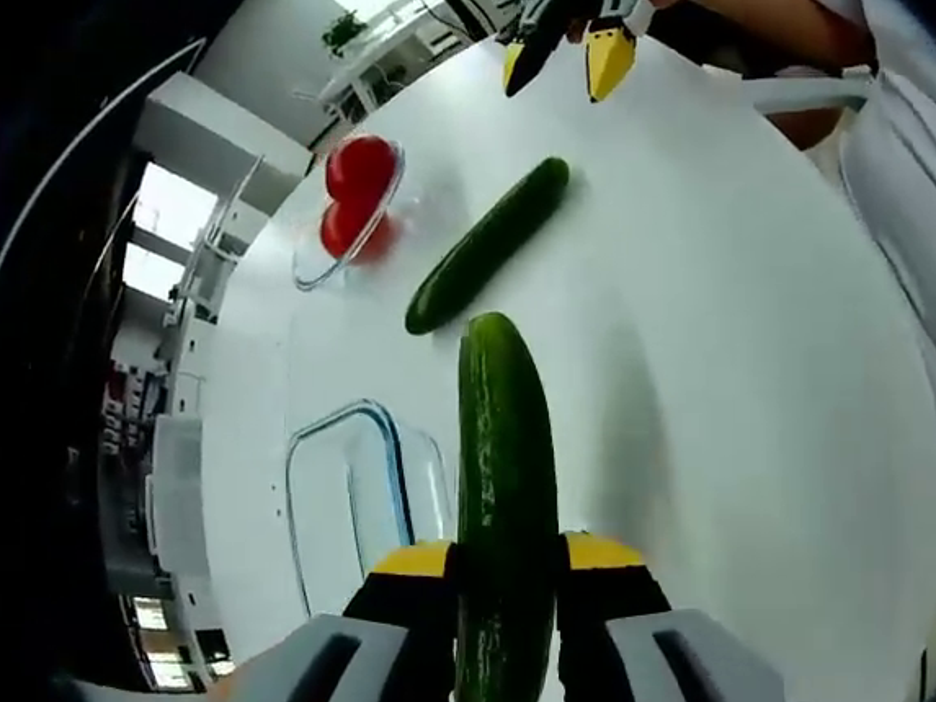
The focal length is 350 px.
Which side of the image would the cucumber at 530,203 move toward on its way to the tomato at 361,162, the left or the right? Left.
Is a gripper opening of 2 centimeters wide enough to fit around the cucumber at 530,203? Return a boolean. False
